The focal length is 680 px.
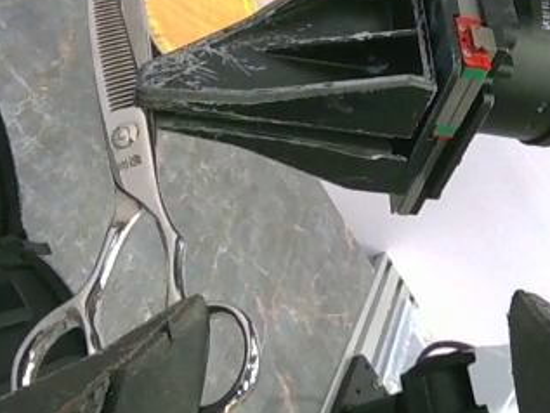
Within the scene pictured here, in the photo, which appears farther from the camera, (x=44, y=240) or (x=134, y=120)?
(x=44, y=240)

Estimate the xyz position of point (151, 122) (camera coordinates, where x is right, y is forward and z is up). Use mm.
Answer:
(-33, 194, 23)

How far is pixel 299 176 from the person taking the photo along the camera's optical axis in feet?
2.522

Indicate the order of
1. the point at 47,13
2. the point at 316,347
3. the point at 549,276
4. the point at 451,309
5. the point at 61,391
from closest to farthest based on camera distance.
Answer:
the point at 61,391 < the point at 47,13 < the point at 316,347 < the point at 549,276 < the point at 451,309

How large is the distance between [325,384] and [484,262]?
0.315 meters

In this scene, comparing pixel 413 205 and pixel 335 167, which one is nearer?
pixel 335 167

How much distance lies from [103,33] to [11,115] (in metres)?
0.289

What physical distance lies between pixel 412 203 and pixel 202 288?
339 millimetres

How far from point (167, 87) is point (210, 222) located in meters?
0.407

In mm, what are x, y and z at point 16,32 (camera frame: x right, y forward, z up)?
(-178, 502, 121)

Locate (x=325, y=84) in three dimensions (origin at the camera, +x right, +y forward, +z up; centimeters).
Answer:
(1.4, 18.8, 3.4)

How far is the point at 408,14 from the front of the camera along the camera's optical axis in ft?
0.686

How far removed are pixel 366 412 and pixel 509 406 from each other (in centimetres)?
13.4

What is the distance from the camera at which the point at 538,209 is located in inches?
31.03

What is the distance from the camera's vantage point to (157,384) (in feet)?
0.381

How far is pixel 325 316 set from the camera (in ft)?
2.265

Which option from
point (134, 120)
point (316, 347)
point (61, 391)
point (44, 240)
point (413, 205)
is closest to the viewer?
point (61, 391)

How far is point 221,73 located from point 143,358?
0.347ft

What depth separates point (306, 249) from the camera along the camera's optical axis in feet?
2.343

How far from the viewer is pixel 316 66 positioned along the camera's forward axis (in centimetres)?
20.5

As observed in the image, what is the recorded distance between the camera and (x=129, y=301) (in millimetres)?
480

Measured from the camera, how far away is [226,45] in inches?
8.05

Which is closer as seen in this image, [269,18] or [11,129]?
[269,18]
